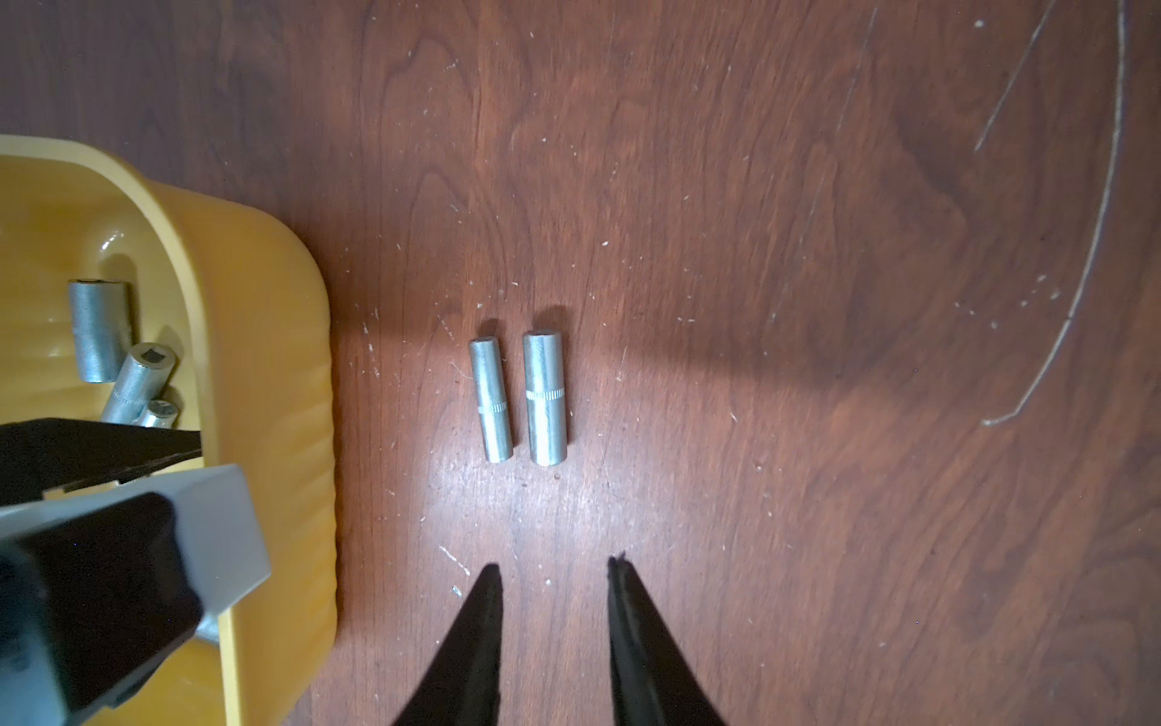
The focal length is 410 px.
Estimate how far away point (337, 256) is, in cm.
17.6
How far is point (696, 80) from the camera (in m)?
0.13
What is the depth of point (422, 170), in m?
0.16
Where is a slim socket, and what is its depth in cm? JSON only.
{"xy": [542, 341], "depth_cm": 14.7}
